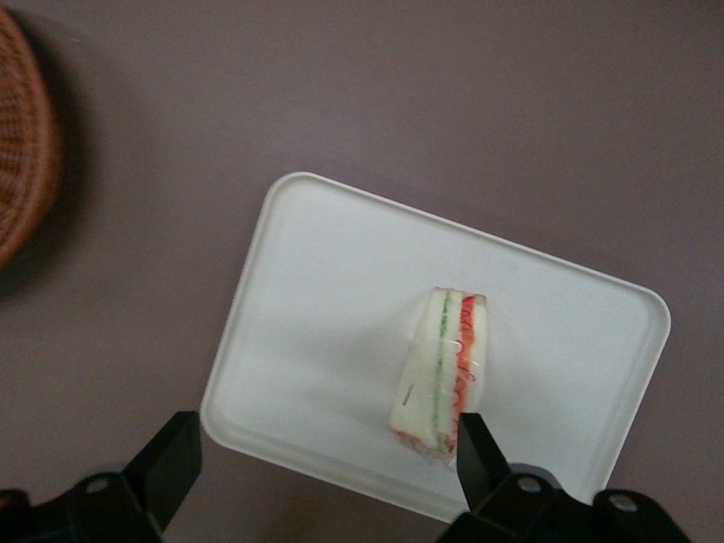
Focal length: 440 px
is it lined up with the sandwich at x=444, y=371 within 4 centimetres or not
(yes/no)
No
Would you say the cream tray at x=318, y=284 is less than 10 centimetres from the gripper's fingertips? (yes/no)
No
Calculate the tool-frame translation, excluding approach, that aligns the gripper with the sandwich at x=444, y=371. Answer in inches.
3.0 inches right, then 2.1 inches down
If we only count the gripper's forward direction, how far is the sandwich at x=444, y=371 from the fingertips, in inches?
7.0 inches
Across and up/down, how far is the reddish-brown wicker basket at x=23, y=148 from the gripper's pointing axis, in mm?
287 millimetres left, then 127 millimetres up
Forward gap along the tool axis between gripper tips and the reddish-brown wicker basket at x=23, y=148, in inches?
9.7 inches
